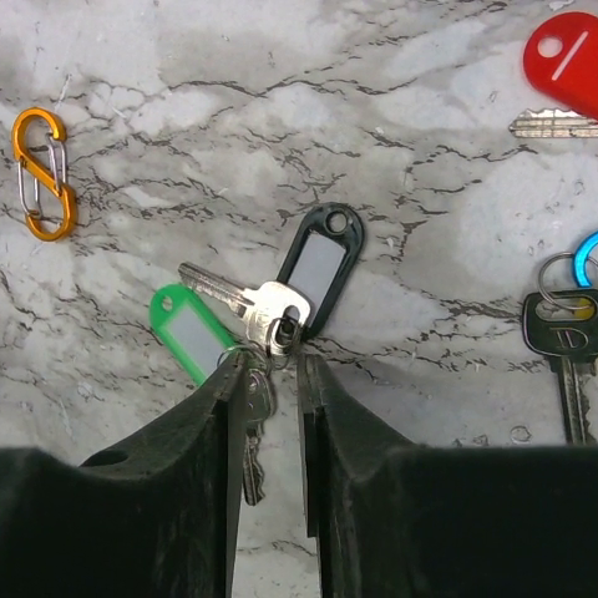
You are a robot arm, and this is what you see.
(1) With y measured upward from the image's bottom edge, which of the orange clip at (52, 181) or the green-tagged key at (188, 329) comes first when sorting by y descending?
Solution: the orange clip
(2) Between the green-tagged key at (188, 329) and the orange clip at (52, 181), which has the smaller pixel column number, counting from the image's left edge: the orange clip at (52, 181) or the green-tagged key at (188, 329)?
Solution: the orange clip
(3) For a vector drawn from the green-tagged key at (188, 329) to the orange clip at (52, 181) in image coordinates, does its horizontal component point left or right?
Solution: left
